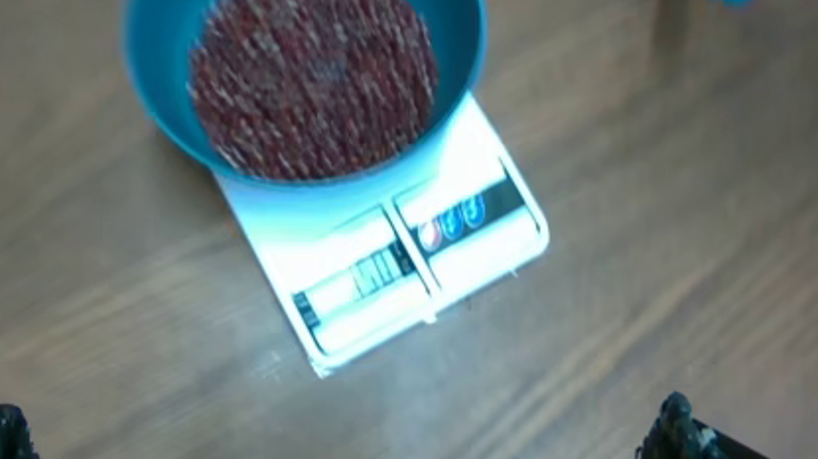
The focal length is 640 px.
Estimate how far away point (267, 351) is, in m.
0.357
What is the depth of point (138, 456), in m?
0.341
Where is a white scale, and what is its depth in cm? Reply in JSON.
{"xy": [377, 245], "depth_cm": 35.6}
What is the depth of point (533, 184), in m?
0.387
